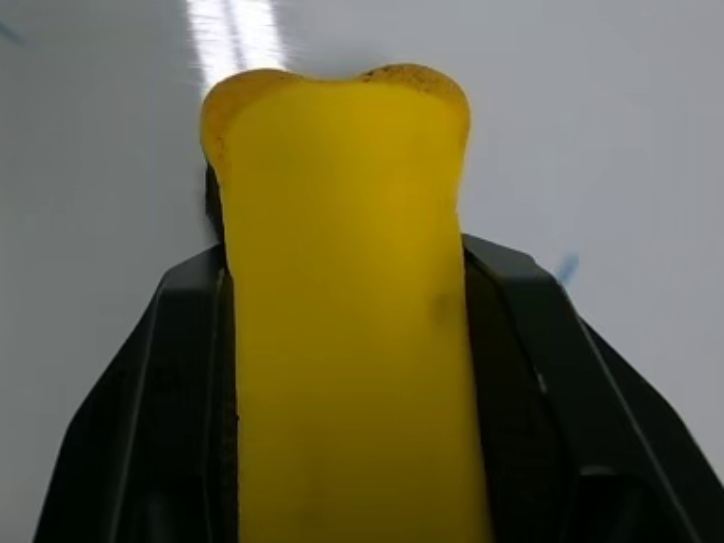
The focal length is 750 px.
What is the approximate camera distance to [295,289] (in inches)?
3.32

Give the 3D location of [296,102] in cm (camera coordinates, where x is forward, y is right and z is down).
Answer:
(8.9, -0.8, -2.0)

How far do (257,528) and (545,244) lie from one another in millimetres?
65

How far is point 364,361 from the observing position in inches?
3.25

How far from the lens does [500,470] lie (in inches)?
3.08

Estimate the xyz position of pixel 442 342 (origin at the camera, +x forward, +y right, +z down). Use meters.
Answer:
(0.085, 0.009, 0.008)

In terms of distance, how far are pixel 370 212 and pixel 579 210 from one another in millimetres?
47

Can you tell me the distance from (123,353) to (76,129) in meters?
0.05

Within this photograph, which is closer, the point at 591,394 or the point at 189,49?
the point at 591,394

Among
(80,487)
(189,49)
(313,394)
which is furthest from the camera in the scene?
(189,49)

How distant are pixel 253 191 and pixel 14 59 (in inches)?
2.02

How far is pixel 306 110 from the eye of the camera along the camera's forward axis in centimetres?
8.8

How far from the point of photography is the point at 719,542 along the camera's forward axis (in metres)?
0.06

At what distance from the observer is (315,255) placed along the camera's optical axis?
0.279ft

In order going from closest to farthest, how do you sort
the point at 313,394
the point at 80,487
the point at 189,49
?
the point at 80,487 < the point at 313,394 < the point at 189,49

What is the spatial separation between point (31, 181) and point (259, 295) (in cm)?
4.7

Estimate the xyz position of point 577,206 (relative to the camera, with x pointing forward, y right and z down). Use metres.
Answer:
(0.121, 0.033, -0.010)

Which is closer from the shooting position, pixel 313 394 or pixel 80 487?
pixel 80 487

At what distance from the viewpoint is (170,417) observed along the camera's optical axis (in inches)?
2.55

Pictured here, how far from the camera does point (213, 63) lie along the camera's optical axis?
11.4 cm

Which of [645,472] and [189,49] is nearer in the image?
[645,472]

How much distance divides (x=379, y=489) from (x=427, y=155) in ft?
0.13

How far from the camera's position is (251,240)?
0.282 feet
